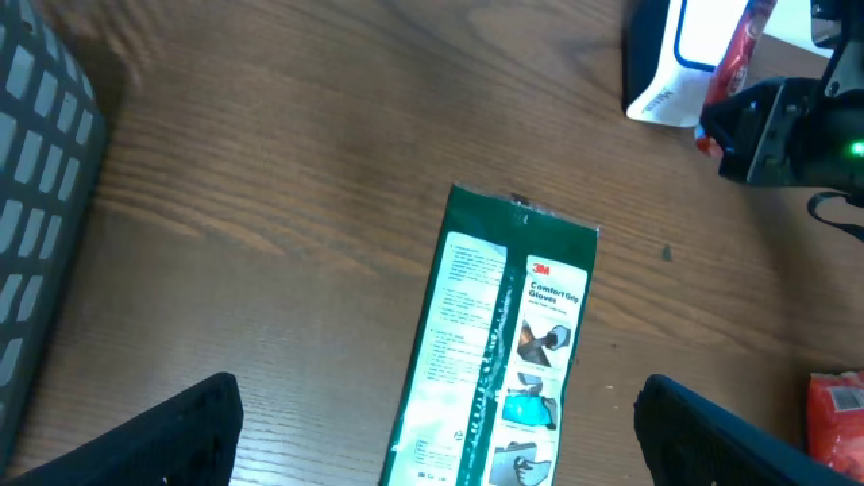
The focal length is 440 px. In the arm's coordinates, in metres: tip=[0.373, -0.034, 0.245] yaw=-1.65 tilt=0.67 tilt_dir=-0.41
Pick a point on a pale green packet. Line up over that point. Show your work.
Pale green packet: at (481, 405)
Where the gripper would land: (351, 340)
Error right in the image ≈ 0.101 m
Error up in the image ≈ -0.050 m
Image right, in the arm's axes = (cos(yaw), sin(yaw)) = (cos(-1.65), sin(-1.65)) = (-0.079, -0.997)
Image up, in the arm's axes = (-sin(yaw), cos(yaw)) = (0.997, -0.079)
Move = error right × image right + error up × image up = 0.101 × (-0.079, -0.997) + (-0.050) × (0.997, -0.079) = (-0.058, -0.097) m
New position = tip + move = (0.373, -0.034) + (-0.058, -0.097) = (0.315, -0.131) m
Length of the move = √((-0.058)² + (-0.097)²) = 0.113 m
Lined up to begin with (within 0.02 m)? 0.113 ≥ 0.02, so no
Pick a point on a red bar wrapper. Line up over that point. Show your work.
Red bar wrapper: at (731, 73)
Where the gripper would land: (351, 340)
Error right in the image ≈ 0.279 m
Error up in the image ≈ 0.209 m
Image right, in the arm's axes = (cos(yaw), sin(yaw)) = (cos(-1.65), sin(-1.65)) = (-0.079, -0.997)
Image up, in the arm's axes = (-sin(yaw), cos(yaw)) = (0.997, -0.079)
Move = error right × image right + error up × image up = 0.279 × (-0.079, -0.997) + 0.209 × (0.997, -0.079) = (0.186, -0.295) m
New position = tip + move = (0.373, -0.034) + (0.186, -0.295) = (0.559, -0.329) m
Length of the move = √(0.186² + (-0.295)²) = 0.349 m
Lined up to begin with (within 0.02 m)? 0.349 ≥ 0.02, so no
